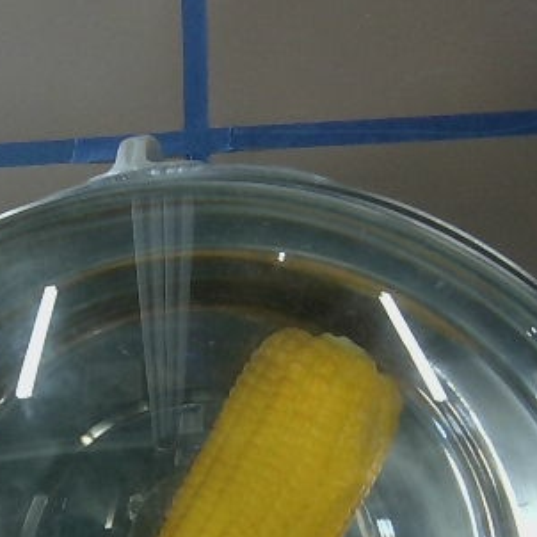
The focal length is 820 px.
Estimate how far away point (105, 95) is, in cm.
33.3
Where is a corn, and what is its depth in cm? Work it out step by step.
Location: (292, 456)
Edges: (203, 448), (348, 524)
Apparent size = sqrt((348 - 203)^2 + (524 - 448)^2) = 164 px
True size: about 4.8 cm
Distance from the camera = focal length * true size / apparent size = 820 * 4.8 / 164 = 24.0 cm
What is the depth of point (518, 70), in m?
0.325
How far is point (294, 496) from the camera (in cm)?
23.5
